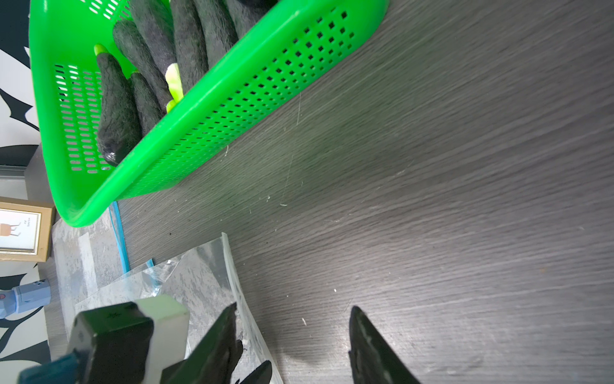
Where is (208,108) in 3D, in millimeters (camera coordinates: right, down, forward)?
(-49, -45, 122)

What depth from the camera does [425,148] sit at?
0.141 meters

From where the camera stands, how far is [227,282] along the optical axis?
0.238m

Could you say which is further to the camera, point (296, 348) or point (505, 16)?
point (296, 348)

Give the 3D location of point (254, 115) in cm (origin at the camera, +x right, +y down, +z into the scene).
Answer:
(-3.4, -6.0, 17.8)

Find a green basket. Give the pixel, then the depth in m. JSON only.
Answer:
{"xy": [248, 100], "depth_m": 0.150}

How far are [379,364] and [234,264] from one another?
0.635ft

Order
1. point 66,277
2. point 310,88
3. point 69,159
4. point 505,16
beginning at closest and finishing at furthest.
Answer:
point 505,16 < point 310,88 < point 69,159 < point 66,277

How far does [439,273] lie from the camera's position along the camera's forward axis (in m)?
0.139

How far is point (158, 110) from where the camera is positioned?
0.787ft

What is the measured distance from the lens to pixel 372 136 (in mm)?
158

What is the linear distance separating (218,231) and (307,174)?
12.6 centimetres

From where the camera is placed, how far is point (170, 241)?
295 mm

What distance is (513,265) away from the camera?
0.396 ft

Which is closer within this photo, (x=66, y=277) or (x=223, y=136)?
(x=223, y=136)

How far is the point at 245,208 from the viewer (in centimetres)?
22.3

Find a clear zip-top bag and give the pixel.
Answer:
[199,276]

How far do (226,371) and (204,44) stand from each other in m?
0.241

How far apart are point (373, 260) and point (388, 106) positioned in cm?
10.4
